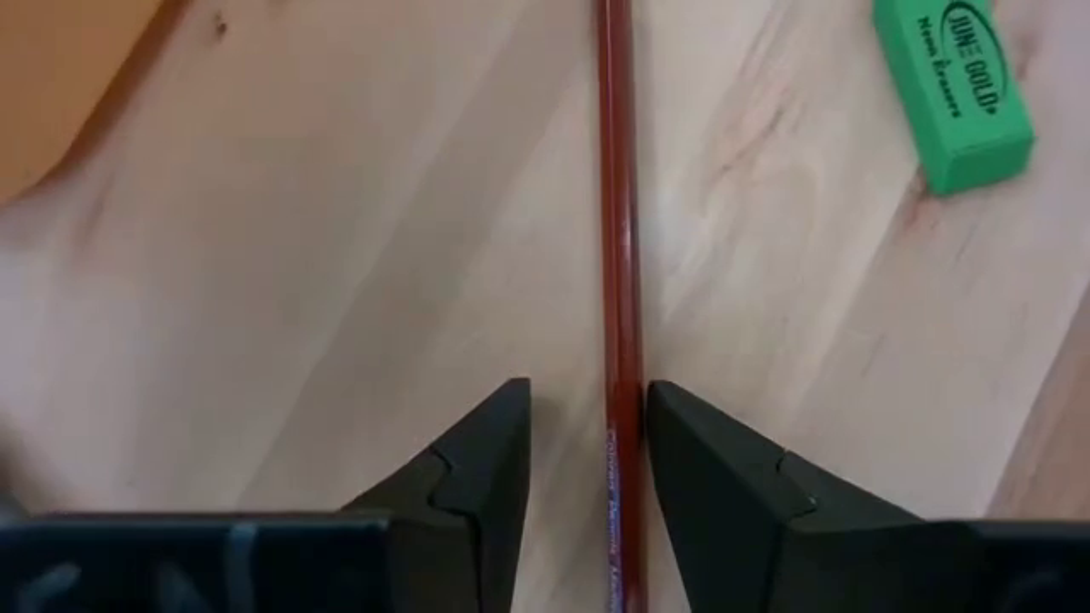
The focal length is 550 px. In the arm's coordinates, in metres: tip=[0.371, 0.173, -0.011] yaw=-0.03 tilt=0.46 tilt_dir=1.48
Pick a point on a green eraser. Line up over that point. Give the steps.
Green eraser: at (956, 85)
Going straight down, the gripper lands at: (599, 407)
Error right in the picture: about 0.074 m
Error up in the picture: about 0.065 m
Picture right, in the arm's axes = (cos(yaw), sin(yaw)) = (cos(-0.03), sin(-0.03)) = (1.000, -0.030)
Picture up, in the arm's axes = (-sin(yaw), cos(yaw)) = (0.030, 1.000)
Move = error right * picture right + error up * picture up = 0.074 * (1.000, -0.030) + 0.065 * (0.030, 1.000) = (0.076, 0.063) m
New position = tip + move = (0.371, 0.173) + (0.076, 0.063) = (0.447, 0.236) m
Distance to move = sqrt(0.076^2 + 0.063^2) = 0.099 m
Lined up before the move (within 0.02 m)? 0.099 >= 0.02, so no
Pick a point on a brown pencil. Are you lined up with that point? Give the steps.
Brown pencil: at (617, 239)
Going straight down, the gripper lands at: (599, 407)
Error right in the picture: about 0.003 m
Error up in the picture: about 0.033 m
Picture right, in the arm's axes = (cos(yaw), sin(yaw)) = (cos(-0.03), sin(-0.03)) = (1.000, -0.030)
Picture up, in the arm's axes = (-sin(yaw), cos(yaw)) = (0.030, 1.000)
Move = error right * picture right + error up * picture up = 0.003 * (1.000, -0.030) + 0.033 * (0.030, 1.000) = (0.004, 0.033) m
New position = tip + move = (0.371, 0.173) + (0.004, 0.033) = (0.375, 0.206) m
Distance to move = sqrt(0.004^2 + 0.033^2) = 0.033 m
Lined up (within 0.02 m)? 0.033 >= 0.02, so no
